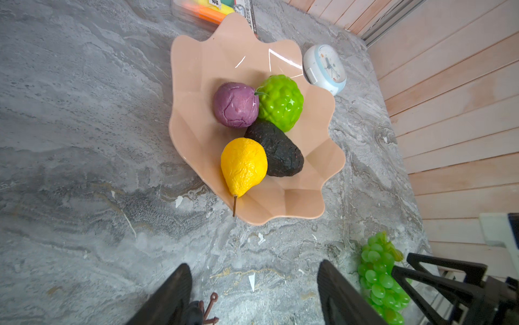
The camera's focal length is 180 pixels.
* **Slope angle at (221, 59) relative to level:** 43°
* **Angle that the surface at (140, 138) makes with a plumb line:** 90°
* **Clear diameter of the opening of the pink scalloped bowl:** 235 mm
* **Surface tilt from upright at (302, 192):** 39°
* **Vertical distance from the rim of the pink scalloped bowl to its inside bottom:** 57 mm
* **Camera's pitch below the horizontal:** 55°
